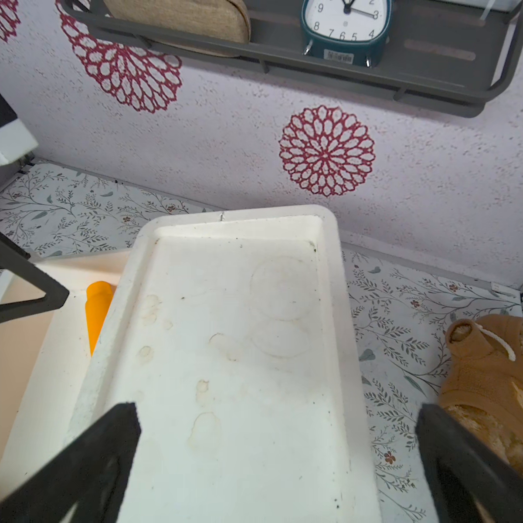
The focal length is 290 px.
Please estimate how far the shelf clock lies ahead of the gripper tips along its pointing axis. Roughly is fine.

28 cm.

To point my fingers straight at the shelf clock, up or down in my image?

Up.

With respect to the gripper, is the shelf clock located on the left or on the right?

Right.

